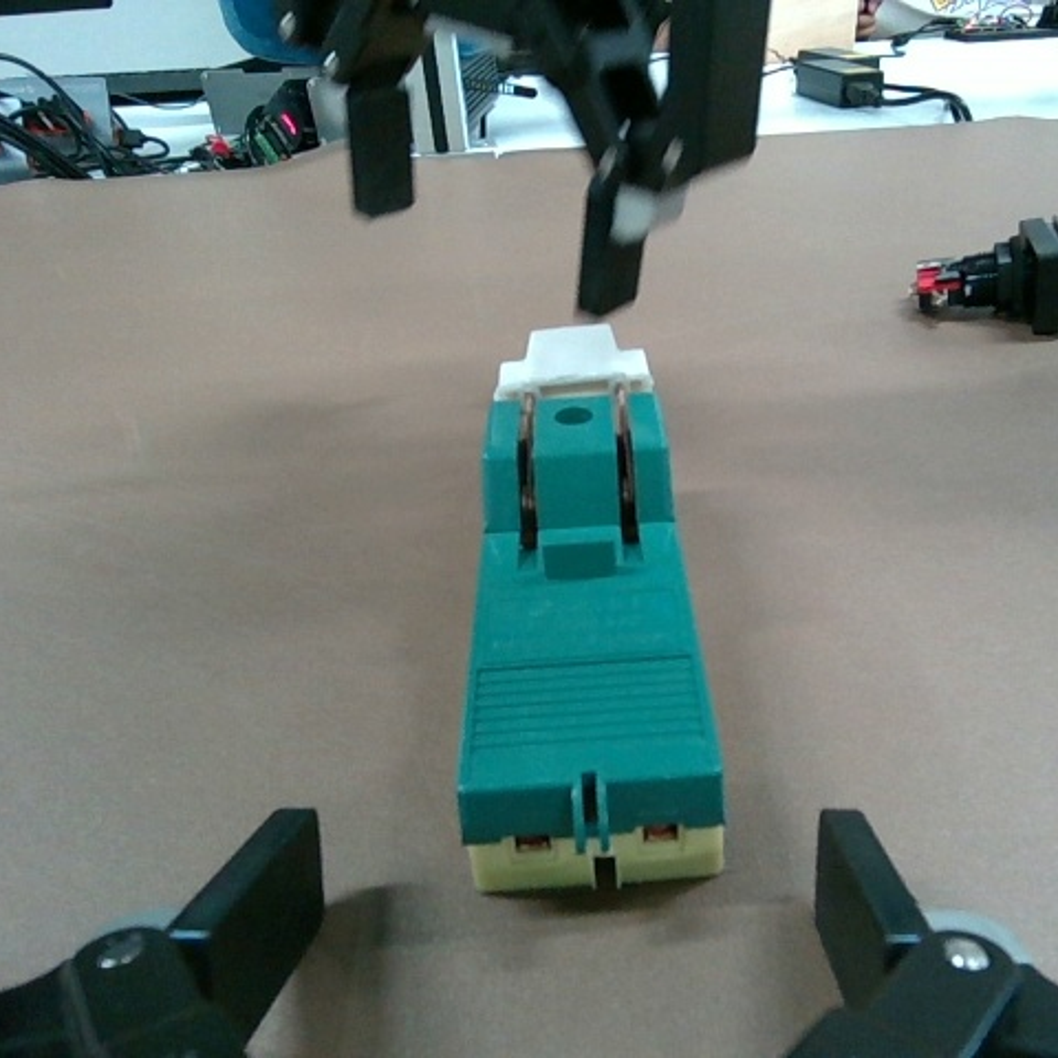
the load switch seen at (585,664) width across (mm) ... 42
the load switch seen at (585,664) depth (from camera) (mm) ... 154
